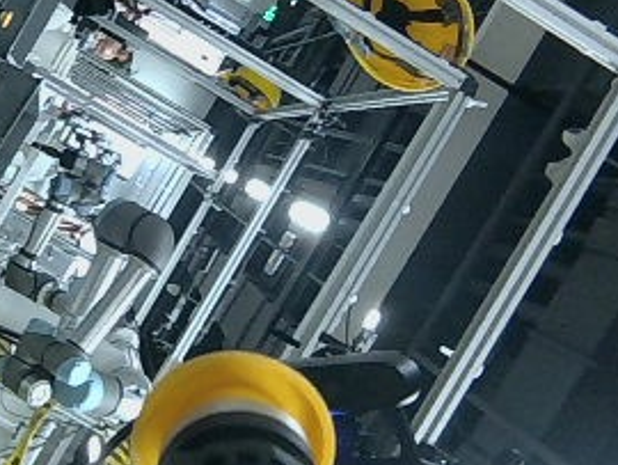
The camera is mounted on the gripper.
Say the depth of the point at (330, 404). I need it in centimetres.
44.3 cm.
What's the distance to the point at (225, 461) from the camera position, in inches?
6.8 in from the camera.
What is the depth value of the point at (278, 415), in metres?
The camera is 0.190 m from the point at (278, 415).
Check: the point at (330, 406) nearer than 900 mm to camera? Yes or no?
yes
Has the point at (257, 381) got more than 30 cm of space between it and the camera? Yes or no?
no
